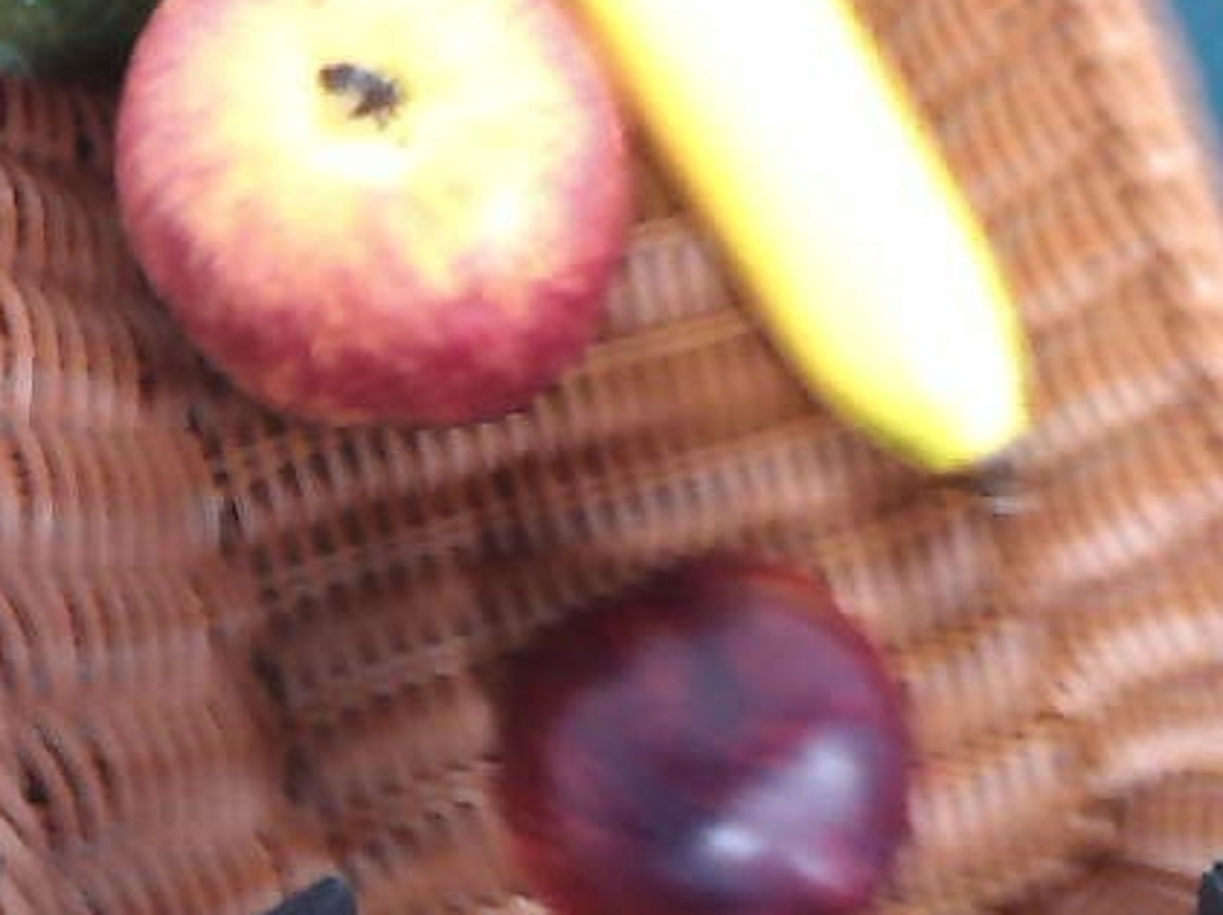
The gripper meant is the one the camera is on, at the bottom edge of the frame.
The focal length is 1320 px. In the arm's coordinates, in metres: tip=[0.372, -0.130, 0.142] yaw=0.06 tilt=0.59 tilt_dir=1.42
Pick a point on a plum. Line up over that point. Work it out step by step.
Plum: at (701, 768)
Spot straight below the gripper: (740, 900)
Gap right in the image ≈ -0.005 m
Gap up in the image ≈ 0.016 m
Image right, in the arm's axes = (cos(yaw), sin(yaw)) = (cos(0.06), sin(0.06)) = (0.998, 0.060)
Image up, in the arm's axes = (-sin(yaw), cos(yaw)) = (-0.060, 0.998)
Move = gap right * image right + gap up * image up = -0.005 * (0.998, 0.060) + 0.016 * (-0.060, 0.998) = (-0.006, 0.016) m
Target = tip + move = (0.372, -0.130) + (-0.006, 0.016) = (0.366, -0.114) m
Length of the move = sqrt((-0.006)^2 + 0.016^2) = 0.017 m
Already lined up (within 0.02 m)? 0.017 < 0.02, so yes
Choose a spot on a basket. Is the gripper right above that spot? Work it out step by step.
Basket: at (1201, 591)
Spot straight below the gripper: (740, 900)
Gap right in the image ≈ 0.077 m
Gap up in the image ≈ 0.047 m
Image right, in the arm's axes = (cos(yaw), sin(yaw)) = (cos(0.06), sin(0.06)) = (0.998, 0.060)
Image up, in the arm's axes = (-sin(yaw), cos(yaw)) = (-0.060, 0.998)
Move = gap right * image right + gap up * image up = 0.077 * (0.998, 0.060) + 0.047 * (-0.060, 0.998) = (0.074, 0.052) m
Target = tip + move = (0.372, -0.130) + (0.074, 0.052) = (0.446, -0.078) m
Length of the move = sqrt(0.074^2 + 0.052^2) = 0.090 m
Lined up (within 0.02 m)? 0.090 >= 0.02, so no
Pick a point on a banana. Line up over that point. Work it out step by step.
Banana: at (779, 155)
Spot straight below the gripper: (740, 900)
Gap right in the image ≈ 0.008 m
Gap up in the image ≈ 0.114 m
Image right, in the arm's axes = (cos(yaw), sin(yaw)) = (cos(0.06), sin(0.06)) = (0.998, 0.060)
Image up, in the arm's axes = (-sin(yaw), cos(yaw)) = (-0.060, 0.998)
Move = gap right * image right + gap up * image up = 0.008 * (0.998, 0.060) + 0.114 * (-0.060, 0.998) = (0.001, 0.114) m
Target = tip + move = (0.372, -0.130) + (0.001, 0.114) = (0.373, -0.016) m
Length of the move = sqrt(0.001^2 + 0.114^2) = 0.114 m
Already lined up (within 0.02 m)? 0.114 >= 0.02, so no
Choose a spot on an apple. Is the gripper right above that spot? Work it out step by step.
Apple: at (370, 167)
Spot straight below the gripper: (740, 900)
Gap right in the image ≈ -0.049 m
Gap up in the image ≈ 0.092 m
Image right, in the arm's axes = (cos(yaw), sin(yaw)) = (cos(0.06), sin(0.06)) = (0.998, 0.060)
Image up, in the arm's axes = (-sin(yaw), cos(yaw)) = (-0.060, 0.998)
Move = gap right * image right + gap up * image up = -0.049 * (0.998, 0.060) + 0.092 * (-0.060, 0.998) = (-0.054, 0.089) m
Target = tip + move = (0.372, -0.130) + (-0.054, 0.089) = (0.318, -0.041) m
Length of the move = sqrt((-0.054)^2 + 0.089^2) = 0.104 m
Lined up (within 0.02 m)? 0.104 >= 0.02, so no
